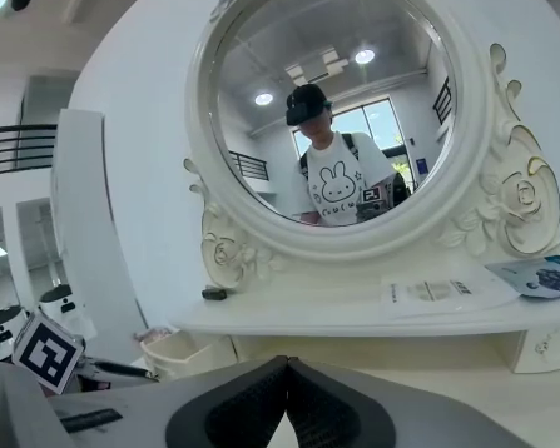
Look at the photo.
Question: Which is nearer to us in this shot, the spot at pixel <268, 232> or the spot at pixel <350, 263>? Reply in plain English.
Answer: Should be the spot at pixel <350, 263>.

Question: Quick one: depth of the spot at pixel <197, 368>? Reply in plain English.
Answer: About 209 millimetres.

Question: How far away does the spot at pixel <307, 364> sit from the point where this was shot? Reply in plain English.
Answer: Close to 84 millimetres.

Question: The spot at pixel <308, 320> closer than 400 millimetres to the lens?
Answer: yes

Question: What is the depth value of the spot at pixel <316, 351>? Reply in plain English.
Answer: Approximately 253 millimetres.

